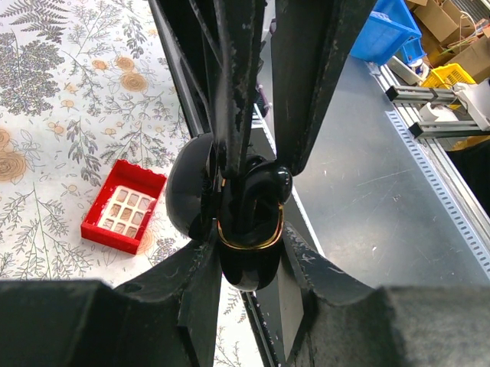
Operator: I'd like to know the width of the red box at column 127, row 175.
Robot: roughly 6.5 cm
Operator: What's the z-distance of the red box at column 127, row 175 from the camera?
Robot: roughly 41.4 cm
